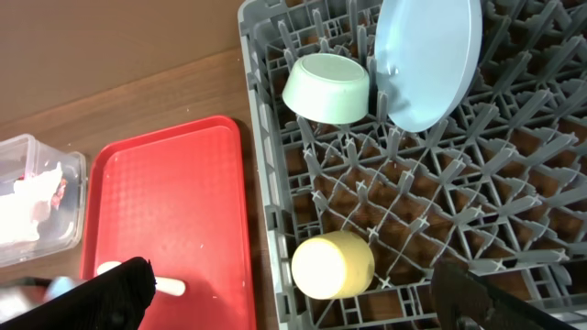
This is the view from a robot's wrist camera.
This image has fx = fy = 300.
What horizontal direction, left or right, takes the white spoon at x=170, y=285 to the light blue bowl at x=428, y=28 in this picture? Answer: right
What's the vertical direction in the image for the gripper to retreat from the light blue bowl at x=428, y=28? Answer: down
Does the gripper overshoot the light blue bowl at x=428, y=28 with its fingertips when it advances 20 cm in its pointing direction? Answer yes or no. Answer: no
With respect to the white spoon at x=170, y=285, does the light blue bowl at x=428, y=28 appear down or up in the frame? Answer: up
